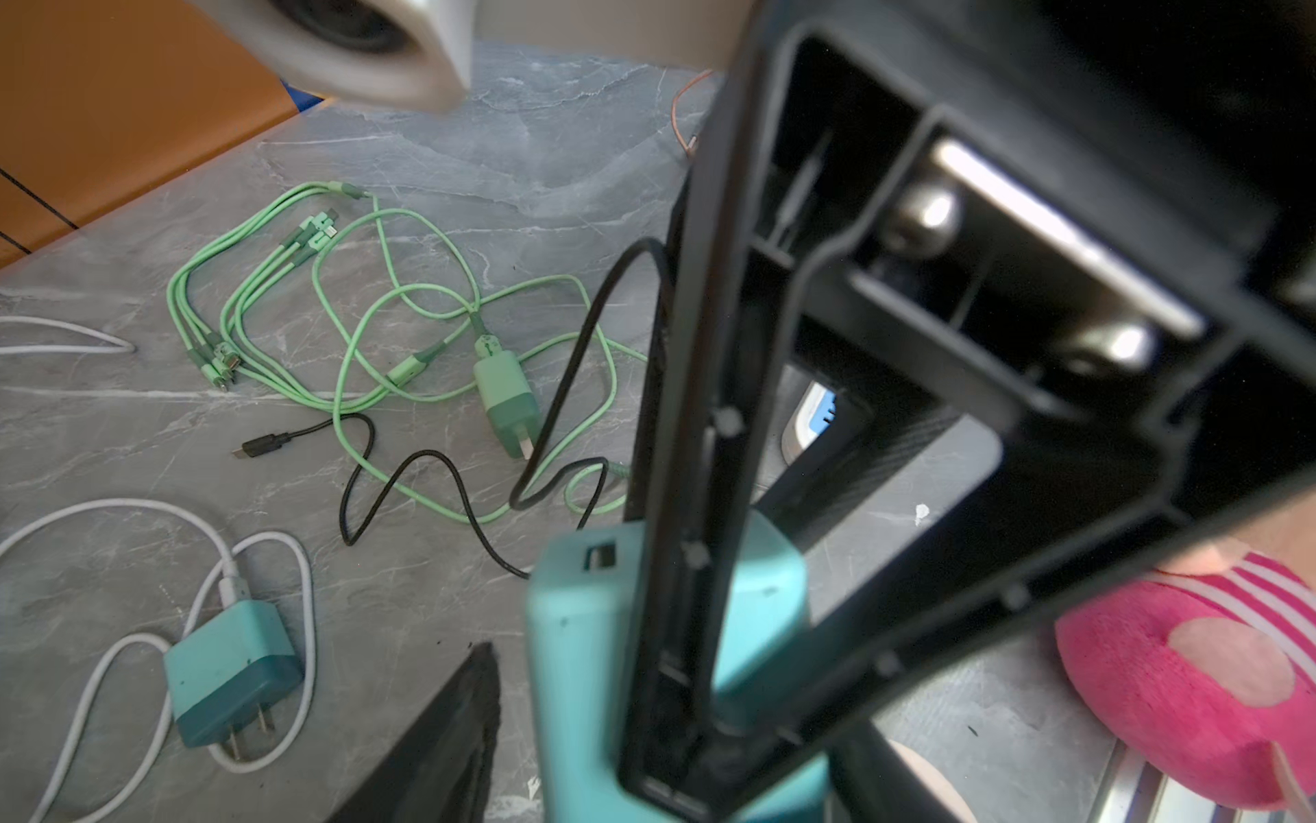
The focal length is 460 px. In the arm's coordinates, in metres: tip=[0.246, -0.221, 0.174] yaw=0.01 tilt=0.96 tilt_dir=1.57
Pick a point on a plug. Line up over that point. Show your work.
Plug: at (230, 666)
Spot straight below the gripper: (645, 663)
Error right in the picture ≈ -0.190 m
Error up in the picture ≈ 0.000 m
Picture right, in the arm's axes = (cos(yaw), sin(yaw)) = (cos(0.01), sin(0.01)) = (1.000, 0.010)
Picture up, in the arm's axes = (-sin(yaw), cos(yaw)) = (-0.010, 1.000)
Move = error right × picture right + error up × picture up = -0.190 × (1.000, 0.010) + 0.000 × (-0.010, 1.000) = (-0.190, -0.002) m
Target = tip + move = (0.246, -0.221) + (-0.190, -0.002) = (0.056, -0.223) m
Length of the move = √((-0.190)² + (-0.002)²) = 0.190 m
Lined up to begin with (within 0.02 m)? 0.190 ≥ 0.02, so no
